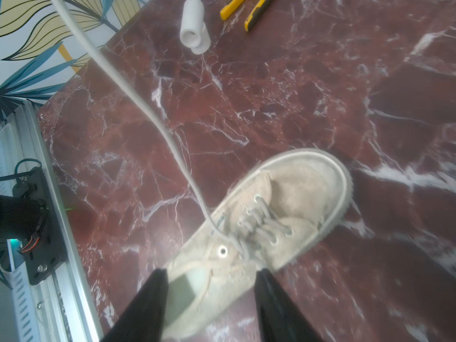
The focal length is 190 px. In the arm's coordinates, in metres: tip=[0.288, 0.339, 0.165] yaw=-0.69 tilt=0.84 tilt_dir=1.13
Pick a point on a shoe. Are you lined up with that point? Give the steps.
Shoe: pixel (285, 205)
Going straight down, the gripper lands at: (235, 262)
Error right in the image ≈ 0.051 m
Error up in the image ≈ 0.051 m
Image right, in the arm's axes = (cos(yaw), sin(yaw)) = (cos(-0.69), sin(-0.69)) = (0.771, -0.637)
Image up, in the arm's axes = (-sin(yaw), cos(yaw)) = (0.637, 0.771)
Move = error right · image right + error up · image up = 0.051 · (0.771, -0.637) + 0.051 · (0.637, 0.771) = (0.072, 0.007) m
Target = tip + move = (0.288, 0.339) + (0.072, 0.007) = (0.360, 0.346) m
Distance to move = √(0.072² + 0.007²) = 0.072 m
Lined up (within 0.02 m)? 0.072 ≥ 0.02, so no
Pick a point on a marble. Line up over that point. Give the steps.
Marble: pixel (357, 79)
Going straight down, the gripper lands at: (235, 262)
Error right in the image ≈ 0.159 m
Error up in the image ≈ 0.204 m
Image right, in the arm's axes = (cos(yaw), sin(yaw)) = (cos(-0.69), sin(-0.69)) = (0.771, -0.637)
Image up, in the arm's axes = (-sin(yaw), cos(yaw)) = (0.637, 0.771)
Move = error right · image right + error up · image up = 0.159 · (0.771, -0.637) + 0.204 · (0.637, 0.771) = (0.253, 0.056) m
Target = tip + move = (0.288, 0.339) + (0.253, 0.056) = (0.541, 0.395) m
Distance to move = √(0.253² + 0.056²) = 0.259 m
Already lined up (within 0.02 m)? 0.259 ≥ 0.02, so no
